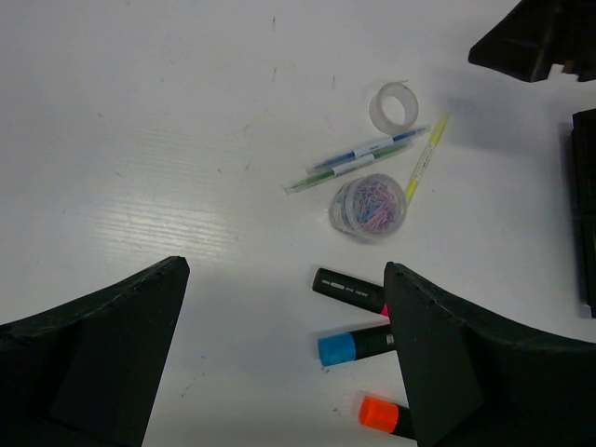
which one closer to camera, the pot seen at x=369, y=205 or pixel x=579, y=284? pot seen at x=369, y=205
Distance, the pot seen at x=369, y=205 to pixel x=184, y=403 in m? Digits only. 0.244
Let me know the depth of pixel x=138, y=165. Measure in m. Digits only. 0.335
